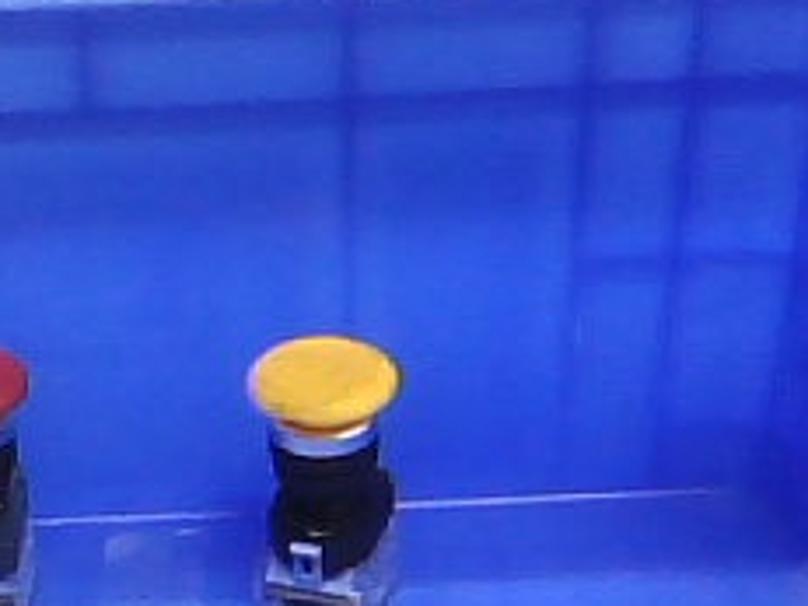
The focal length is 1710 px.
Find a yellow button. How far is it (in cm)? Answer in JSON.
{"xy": [323, 383], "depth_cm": 42.1}
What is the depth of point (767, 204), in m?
0.458
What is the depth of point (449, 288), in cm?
46.8
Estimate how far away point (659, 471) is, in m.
0.497
